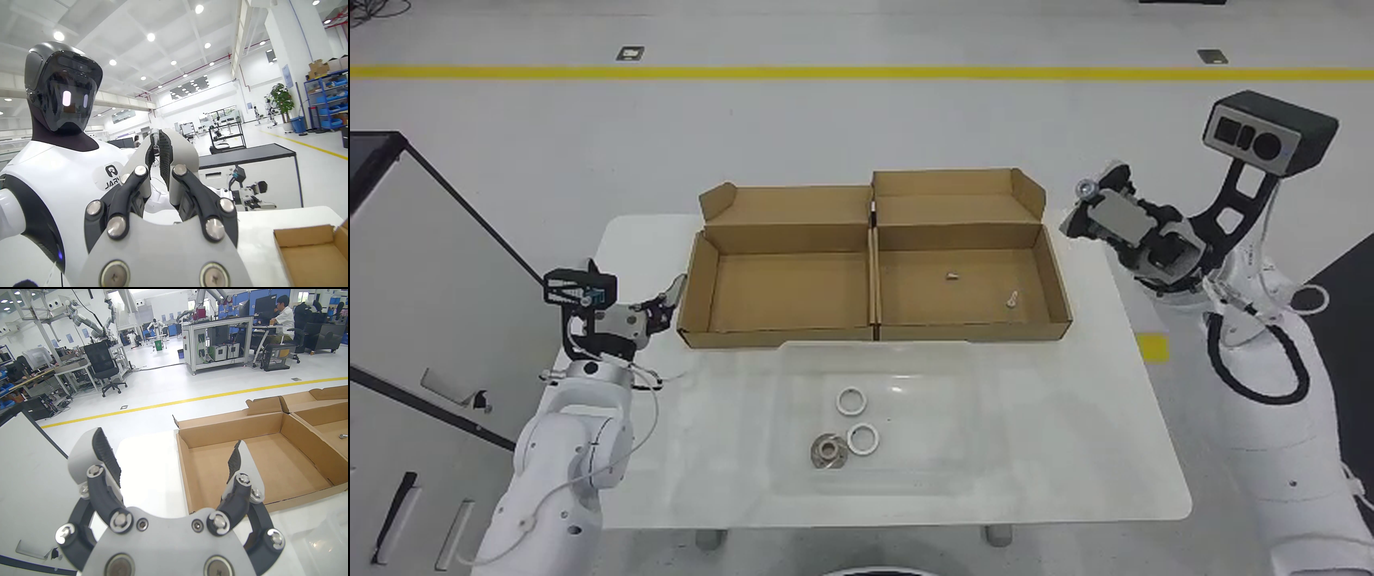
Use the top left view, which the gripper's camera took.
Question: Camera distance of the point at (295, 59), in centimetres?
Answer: approx. 269.1 centimetres

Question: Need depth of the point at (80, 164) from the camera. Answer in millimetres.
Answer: approx. 298 millimetres

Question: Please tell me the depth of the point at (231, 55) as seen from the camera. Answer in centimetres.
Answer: approx. 490.5 centimetres

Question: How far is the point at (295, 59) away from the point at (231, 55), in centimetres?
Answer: approx. 268.5 centimetres

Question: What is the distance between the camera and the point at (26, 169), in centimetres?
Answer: approx. 24.7 centimetres

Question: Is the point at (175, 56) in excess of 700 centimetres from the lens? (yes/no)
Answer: no

